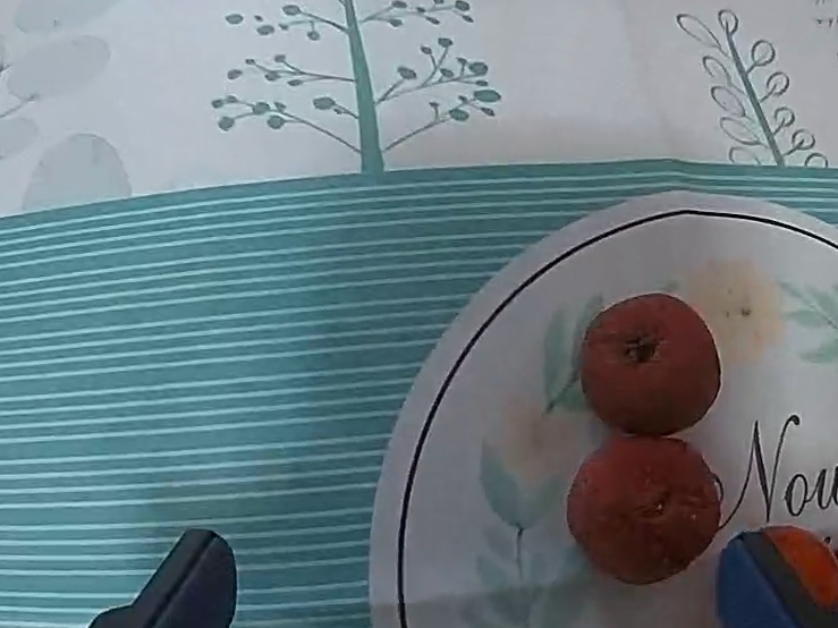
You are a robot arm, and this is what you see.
the dark red fruit located at (644, 351) width - 0.032 metres
the dark red fruit located at (644, 351) range from camera - 0.146 metres
